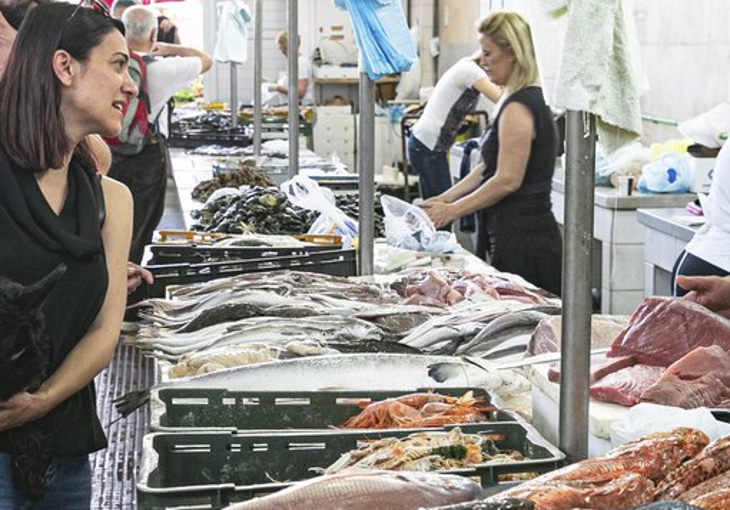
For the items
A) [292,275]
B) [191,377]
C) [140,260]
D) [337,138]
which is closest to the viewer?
[191,377]

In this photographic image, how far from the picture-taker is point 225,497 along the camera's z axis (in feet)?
8.30

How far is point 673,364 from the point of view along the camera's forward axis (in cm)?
293

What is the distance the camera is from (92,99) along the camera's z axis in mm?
2652

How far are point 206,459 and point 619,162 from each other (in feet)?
19.8

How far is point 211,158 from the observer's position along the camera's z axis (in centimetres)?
1144

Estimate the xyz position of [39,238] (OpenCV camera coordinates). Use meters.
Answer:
(-0.60, -0.03, 2.59)

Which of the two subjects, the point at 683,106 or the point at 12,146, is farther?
the point at 683,106

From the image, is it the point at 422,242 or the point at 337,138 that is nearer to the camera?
the point at 422,242

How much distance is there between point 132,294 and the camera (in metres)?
5.34

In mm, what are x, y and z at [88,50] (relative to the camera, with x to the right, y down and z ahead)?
(-528, -390, 2660)

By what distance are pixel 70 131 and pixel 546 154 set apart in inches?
154

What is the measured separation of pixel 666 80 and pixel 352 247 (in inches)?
184

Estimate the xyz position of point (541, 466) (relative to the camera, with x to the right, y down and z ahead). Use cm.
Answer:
(34, 41, 263)

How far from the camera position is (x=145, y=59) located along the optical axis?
8.99 m

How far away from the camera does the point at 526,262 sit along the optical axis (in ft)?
21.1

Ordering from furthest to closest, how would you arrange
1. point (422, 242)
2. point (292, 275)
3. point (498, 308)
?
point (422, 242) > point (292, 275) > point (498, 308)

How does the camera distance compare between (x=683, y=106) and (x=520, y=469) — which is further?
(x=683, y=106)

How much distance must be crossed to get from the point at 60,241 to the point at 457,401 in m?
1.05

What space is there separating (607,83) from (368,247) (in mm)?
3066

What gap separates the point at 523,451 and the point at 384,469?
364mm

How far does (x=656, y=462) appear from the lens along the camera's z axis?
2361 mm

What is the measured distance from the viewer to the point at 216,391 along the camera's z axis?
3173 millimetres
